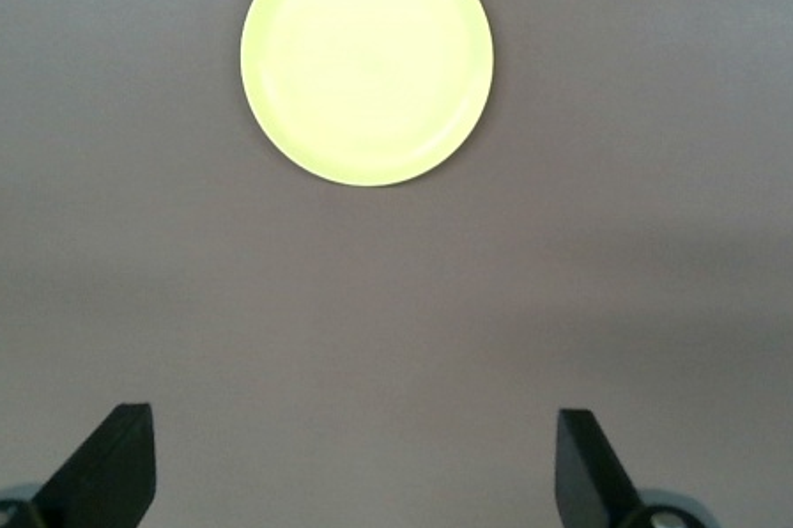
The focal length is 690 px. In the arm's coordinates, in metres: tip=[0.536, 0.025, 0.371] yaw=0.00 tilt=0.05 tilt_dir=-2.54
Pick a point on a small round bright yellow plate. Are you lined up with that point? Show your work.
Small round bright yellow plate: at (365, 32)
Where the gripper would land: (409, 183)
Offset right in the image ≈ -0.031 m
Offset up in the image ≈ 0.116 m
Image right, in the arm's axes = (cos(yaw), sin(yaw)) = (cos(0.00), sin(0.00)) = (1.000, 0.000)
Image up, in the arm's axes = (-sin(yaw), cos(yaw)) = (0.000, 1.000)
Move = offset right · image right + offset up · image up = -0.031 · (1.000, 0.000) + 0.116 · (0.000, 1.000) = (-0.031, 0.116) m
Goal = tip + move = (0.536, 0.025) + (-0.031, 0.116) = (0.505, 0.141) m
Distance to move = √((-0.031)² + 0.116²) = 0.120 m
Lined up (within 0.02 m)? 0.120 ≥ 0.02, so no
